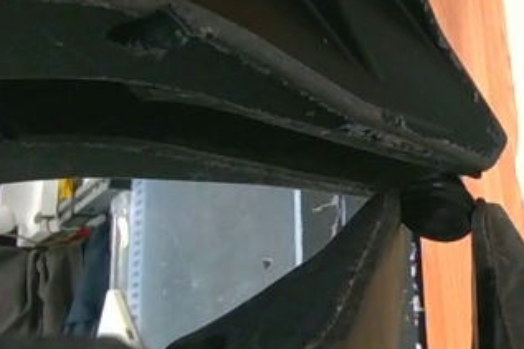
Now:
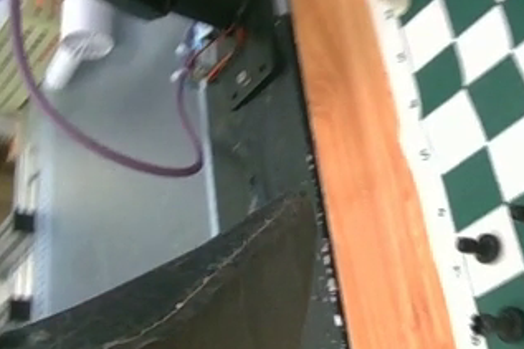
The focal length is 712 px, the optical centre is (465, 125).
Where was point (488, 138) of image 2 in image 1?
out of view
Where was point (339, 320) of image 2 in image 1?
[418, 341]
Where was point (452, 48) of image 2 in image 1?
out of view
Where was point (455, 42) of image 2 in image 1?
out of view
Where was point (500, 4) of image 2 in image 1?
out of view
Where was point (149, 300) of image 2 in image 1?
on the gripper
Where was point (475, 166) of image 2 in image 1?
out of view
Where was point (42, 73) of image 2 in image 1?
out of view
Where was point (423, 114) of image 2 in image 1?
out of view
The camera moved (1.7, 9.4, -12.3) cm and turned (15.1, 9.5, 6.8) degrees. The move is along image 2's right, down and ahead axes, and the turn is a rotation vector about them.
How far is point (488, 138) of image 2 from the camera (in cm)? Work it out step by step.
Match in image 1: out of view, so can't triangulate
Depth by eye ≈ 39.2 cm
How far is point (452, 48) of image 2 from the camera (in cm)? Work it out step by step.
Match in image 1: out of view, so can't triangulate
Depth by eye ≈ 42.7 cm
